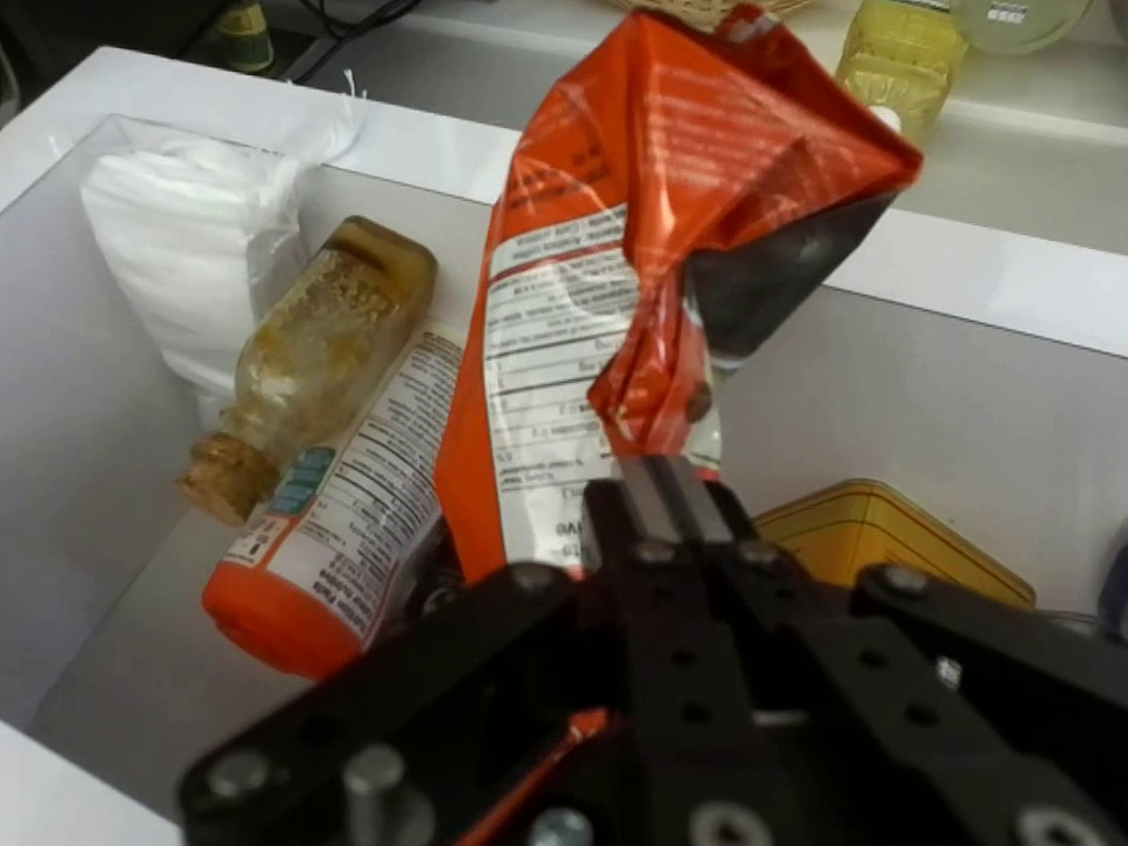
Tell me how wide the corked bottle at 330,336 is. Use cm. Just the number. 4.6
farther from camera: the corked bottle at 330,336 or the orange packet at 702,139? corked bottle
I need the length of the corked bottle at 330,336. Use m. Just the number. 0.124
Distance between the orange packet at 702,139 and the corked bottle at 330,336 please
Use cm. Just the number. 17.0
